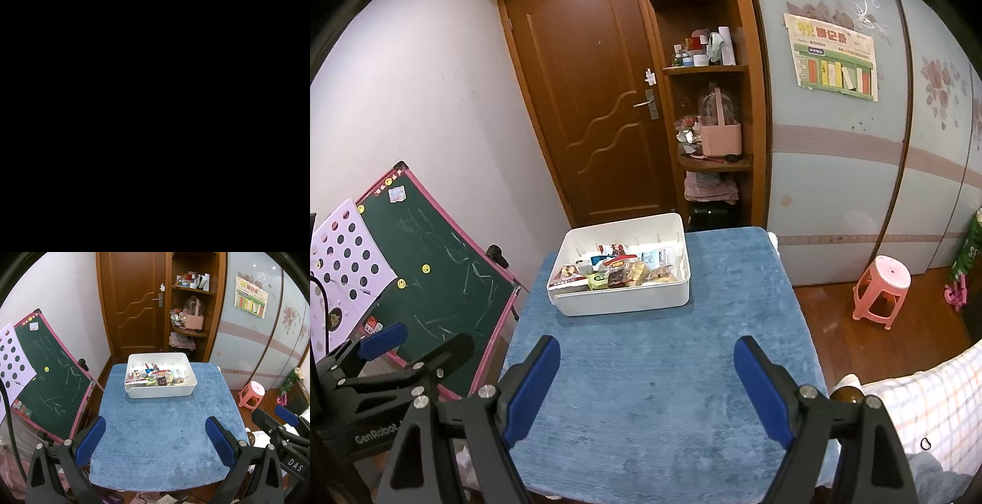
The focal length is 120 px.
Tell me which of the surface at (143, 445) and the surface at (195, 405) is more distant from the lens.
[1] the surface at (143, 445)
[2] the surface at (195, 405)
[2]
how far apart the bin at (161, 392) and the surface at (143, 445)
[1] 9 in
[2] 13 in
[1]
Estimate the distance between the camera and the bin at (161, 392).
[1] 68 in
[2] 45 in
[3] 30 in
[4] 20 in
[4]
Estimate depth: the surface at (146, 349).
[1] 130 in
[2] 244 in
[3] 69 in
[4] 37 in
[3]
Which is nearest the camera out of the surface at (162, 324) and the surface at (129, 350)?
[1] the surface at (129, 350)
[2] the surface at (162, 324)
[2]
